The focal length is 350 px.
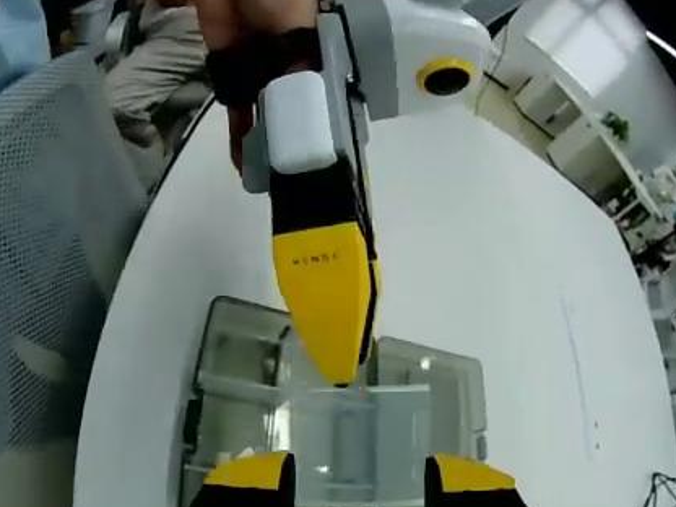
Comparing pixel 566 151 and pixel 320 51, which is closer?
pixel 320 51

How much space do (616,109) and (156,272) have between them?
228.60 inches

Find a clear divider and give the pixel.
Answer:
(359,436)

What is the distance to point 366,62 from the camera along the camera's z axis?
13.1cm

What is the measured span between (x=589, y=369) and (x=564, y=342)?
0.249 ft

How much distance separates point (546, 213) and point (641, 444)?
508 mm

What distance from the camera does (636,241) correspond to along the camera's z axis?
2752 millimetres

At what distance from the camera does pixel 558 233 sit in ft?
1.915

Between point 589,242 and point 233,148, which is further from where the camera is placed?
point 589,242

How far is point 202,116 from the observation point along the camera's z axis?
0.367 metres

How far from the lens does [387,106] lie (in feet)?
0.540

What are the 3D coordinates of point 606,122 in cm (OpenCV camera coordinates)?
(303.0, -167.7, 287.9)

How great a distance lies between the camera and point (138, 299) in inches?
8.86

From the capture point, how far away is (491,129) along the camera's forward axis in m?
0.721

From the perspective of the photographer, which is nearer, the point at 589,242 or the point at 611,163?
the point at 589,242

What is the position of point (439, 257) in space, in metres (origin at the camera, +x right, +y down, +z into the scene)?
(0.115, 0.003, 0.380)

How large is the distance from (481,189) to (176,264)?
462 millimetres

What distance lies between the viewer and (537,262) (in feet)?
1.573
